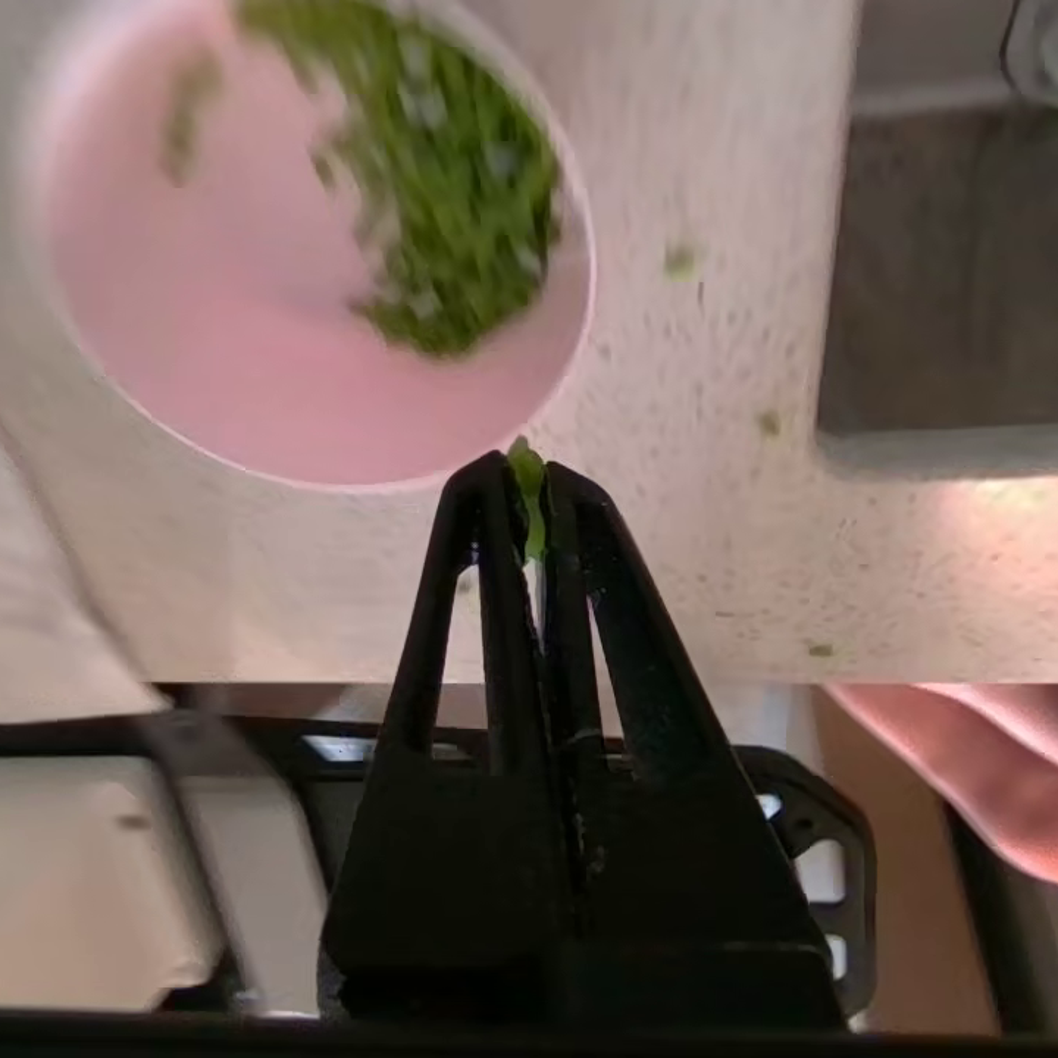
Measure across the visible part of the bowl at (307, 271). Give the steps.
Physical size ≈ 9.7 cm
Endpoints: (307, 93), (307, 485)
Size in the image = 485 − 93 = 392 px
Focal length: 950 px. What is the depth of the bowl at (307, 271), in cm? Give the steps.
Distance from the camera = focal length × physical size / size in the image = 950 × 9.7 / 392 = 23.5 cm
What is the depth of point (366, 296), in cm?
23.8
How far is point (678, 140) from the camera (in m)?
0.207
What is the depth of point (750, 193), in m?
0.213
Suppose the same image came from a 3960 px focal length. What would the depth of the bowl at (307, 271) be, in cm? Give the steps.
Distance from the camera = focal length × physical size / size in the image = 3960 × 9.7 / 392 = 98.0 cm
